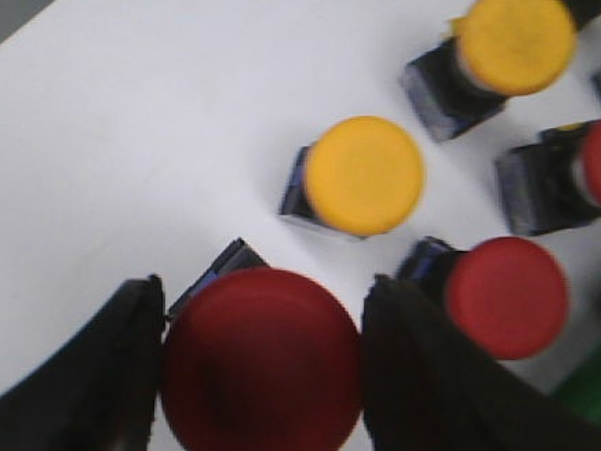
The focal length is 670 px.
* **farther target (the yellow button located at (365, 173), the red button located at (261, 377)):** the yellow button
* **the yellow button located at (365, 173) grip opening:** 39 mm
